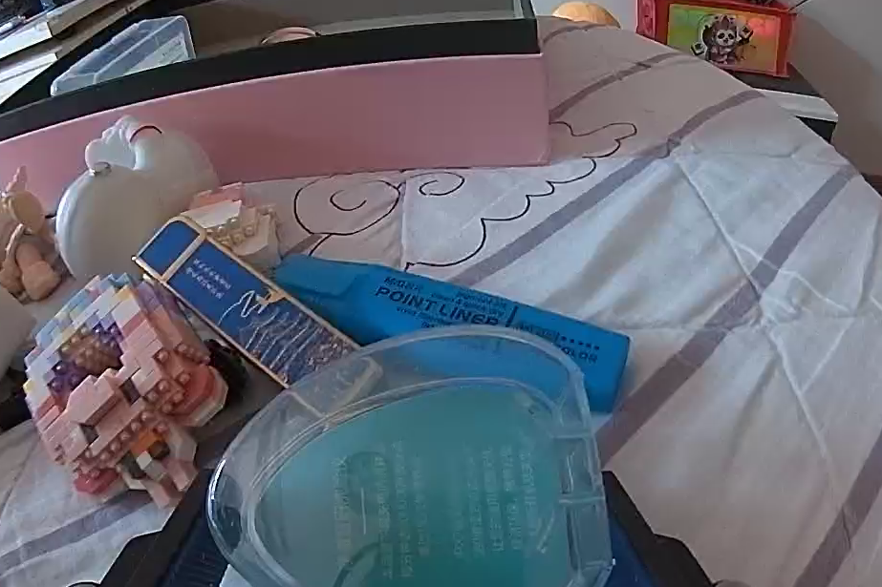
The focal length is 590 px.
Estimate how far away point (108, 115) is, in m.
0.224
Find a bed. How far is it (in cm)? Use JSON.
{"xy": [382, 212], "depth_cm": 20.9}
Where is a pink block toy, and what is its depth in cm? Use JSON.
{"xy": [118, 395], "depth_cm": 12.8}
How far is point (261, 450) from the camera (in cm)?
10.6
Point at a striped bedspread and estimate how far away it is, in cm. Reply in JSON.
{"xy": [748, 300], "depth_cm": 15.1}
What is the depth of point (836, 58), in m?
1.077
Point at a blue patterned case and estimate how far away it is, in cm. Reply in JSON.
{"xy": [242, 300], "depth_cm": 15.1}
